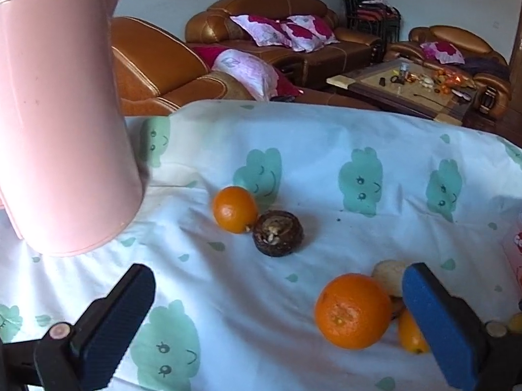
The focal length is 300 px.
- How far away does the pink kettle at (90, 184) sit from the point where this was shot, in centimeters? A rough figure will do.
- 20 centimeters
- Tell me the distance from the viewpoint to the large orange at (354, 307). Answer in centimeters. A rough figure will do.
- 15 centimeters
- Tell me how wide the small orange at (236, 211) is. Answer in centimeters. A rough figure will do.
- 4 centimeters
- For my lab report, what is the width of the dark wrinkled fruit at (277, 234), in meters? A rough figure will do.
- 0.04 meters
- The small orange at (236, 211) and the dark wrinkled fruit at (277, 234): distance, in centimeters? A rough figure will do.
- 4 centimeters
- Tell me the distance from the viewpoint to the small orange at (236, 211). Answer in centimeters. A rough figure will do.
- 23 centimeters
